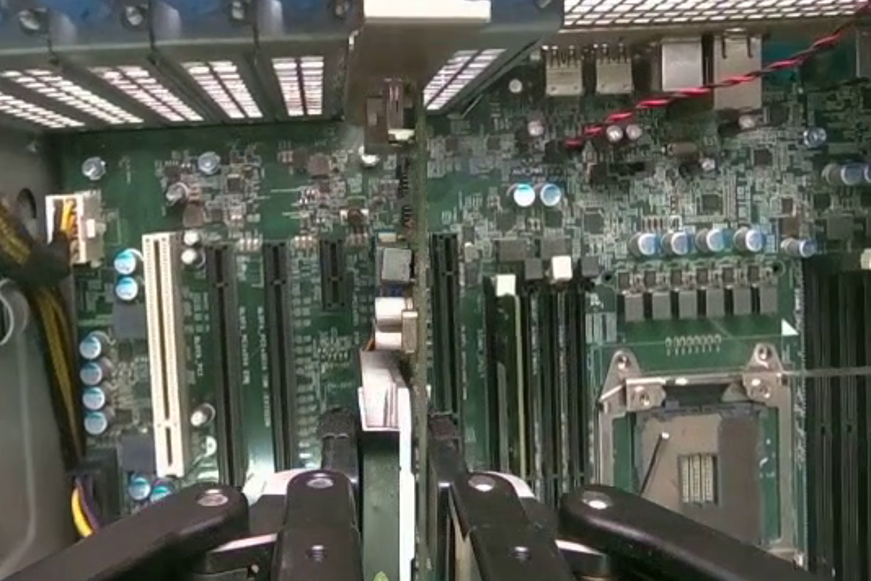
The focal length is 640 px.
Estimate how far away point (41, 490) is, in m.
0.215
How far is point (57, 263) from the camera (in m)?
0.181
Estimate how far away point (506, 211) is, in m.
0.239
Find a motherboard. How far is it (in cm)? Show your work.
Location: (622, 333)
Edges: (77, 307), (829, 307)
Apparent size = 829 - 77 = 752 px
Real size ~ 28.3 cm
Distance = focal length * real size / apparent size = 640 * 28.3 / 752 = 24.1 cm
